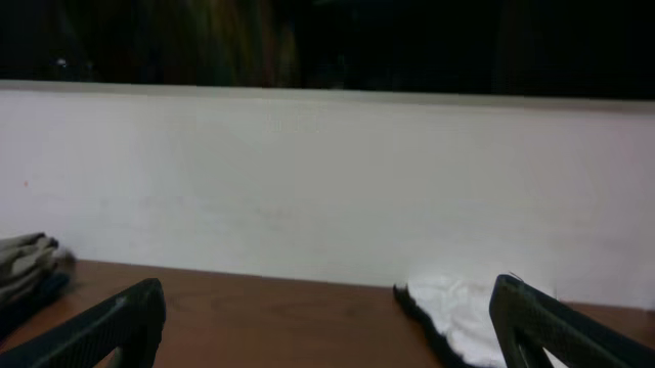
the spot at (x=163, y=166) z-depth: 648 mm
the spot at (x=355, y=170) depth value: 609 mm
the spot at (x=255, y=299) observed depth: 610 mm
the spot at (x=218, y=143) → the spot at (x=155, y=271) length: 307 mm
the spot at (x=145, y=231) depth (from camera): 690 mm
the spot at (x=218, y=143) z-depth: 625 mm
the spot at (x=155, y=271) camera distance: 687 mm
